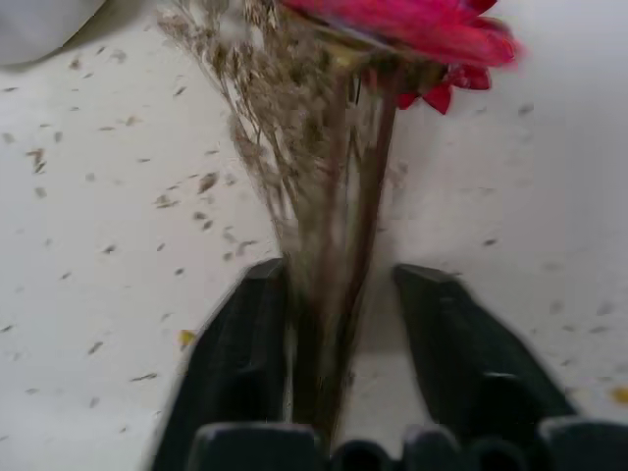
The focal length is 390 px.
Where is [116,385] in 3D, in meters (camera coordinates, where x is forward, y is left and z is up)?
(0.108, 0.054, -0.042)

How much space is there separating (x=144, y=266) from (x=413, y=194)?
8.1 centimetres

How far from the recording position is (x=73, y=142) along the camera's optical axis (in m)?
0.122

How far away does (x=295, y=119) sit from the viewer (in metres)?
0.093

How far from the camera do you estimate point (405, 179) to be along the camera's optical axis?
11.2 centimetres

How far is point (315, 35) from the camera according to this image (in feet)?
0.298

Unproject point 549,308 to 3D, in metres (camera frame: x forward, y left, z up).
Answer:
(0.107, -0.066, -0.020)

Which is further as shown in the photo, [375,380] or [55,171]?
[55,171]

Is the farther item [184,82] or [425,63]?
[184,82]

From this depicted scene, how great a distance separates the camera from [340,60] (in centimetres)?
8.9

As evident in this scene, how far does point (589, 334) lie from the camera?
10.5 centimetres

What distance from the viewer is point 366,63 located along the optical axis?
3.53 inches

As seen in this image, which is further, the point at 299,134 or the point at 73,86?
the point at 73,86

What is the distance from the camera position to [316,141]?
0.091 metres

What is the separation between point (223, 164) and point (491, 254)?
83 mm

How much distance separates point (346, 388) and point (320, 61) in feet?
0.264

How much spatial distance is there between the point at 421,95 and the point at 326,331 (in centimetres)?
6.4

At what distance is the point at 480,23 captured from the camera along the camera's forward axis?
9.2 centimetres

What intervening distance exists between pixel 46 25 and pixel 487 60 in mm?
138

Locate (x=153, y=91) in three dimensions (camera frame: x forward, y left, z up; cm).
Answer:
(12.6, 5.1, 4.7)

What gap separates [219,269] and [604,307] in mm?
109
